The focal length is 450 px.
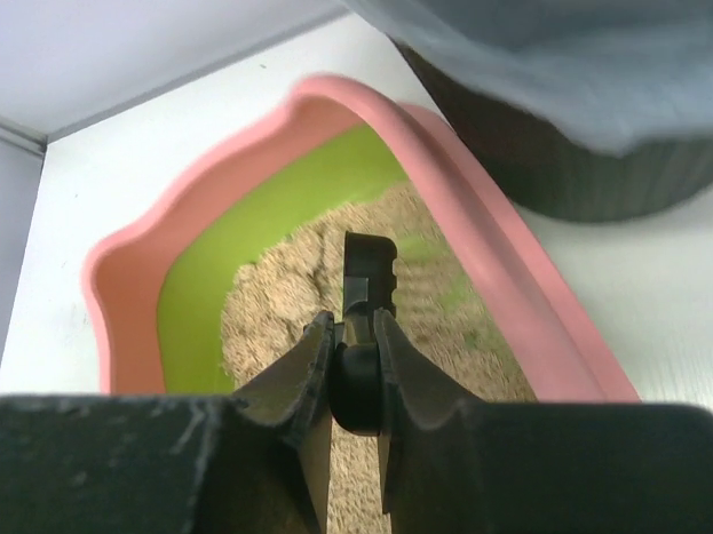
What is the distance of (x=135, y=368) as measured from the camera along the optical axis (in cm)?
30.1

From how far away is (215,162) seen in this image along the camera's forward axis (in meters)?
0.27

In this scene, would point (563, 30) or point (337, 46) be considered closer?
point (563, 30)

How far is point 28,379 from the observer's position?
0.55m

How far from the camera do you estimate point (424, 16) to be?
0.12 meters

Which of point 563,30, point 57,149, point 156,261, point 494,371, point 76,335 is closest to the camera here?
point 563,30

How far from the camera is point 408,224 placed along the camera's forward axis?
1.170ft

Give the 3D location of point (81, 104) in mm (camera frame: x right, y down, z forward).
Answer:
(-394, -233, 636)

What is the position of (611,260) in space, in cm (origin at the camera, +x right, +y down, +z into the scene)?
(16.7, -0.4, 28.8)

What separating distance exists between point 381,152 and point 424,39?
21.5 cm

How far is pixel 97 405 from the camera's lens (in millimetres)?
35

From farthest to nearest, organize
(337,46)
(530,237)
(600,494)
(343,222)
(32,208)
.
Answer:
(32,208)
(337,46)
(343,222)
(530,237)
(600,494)

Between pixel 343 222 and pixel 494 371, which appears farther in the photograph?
pixel 343 222

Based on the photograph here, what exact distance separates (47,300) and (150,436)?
669mm

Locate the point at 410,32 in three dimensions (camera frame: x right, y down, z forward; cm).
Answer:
(1.5, -6.4, 12.1)

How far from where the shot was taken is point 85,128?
2.134 ft

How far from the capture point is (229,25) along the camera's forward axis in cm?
49.9

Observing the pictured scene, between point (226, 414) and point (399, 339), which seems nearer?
point (226, 414)

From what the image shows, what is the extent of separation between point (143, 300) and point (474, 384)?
0.25 m

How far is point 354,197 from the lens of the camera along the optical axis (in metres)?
0.38

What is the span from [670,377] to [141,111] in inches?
25.09

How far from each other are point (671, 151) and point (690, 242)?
0.10 m

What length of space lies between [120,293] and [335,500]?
8.10 inches
